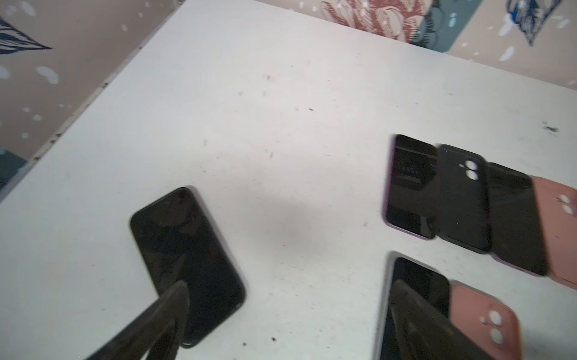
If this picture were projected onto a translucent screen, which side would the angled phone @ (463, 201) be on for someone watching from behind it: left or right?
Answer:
left
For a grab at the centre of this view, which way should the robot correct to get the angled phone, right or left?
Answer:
right
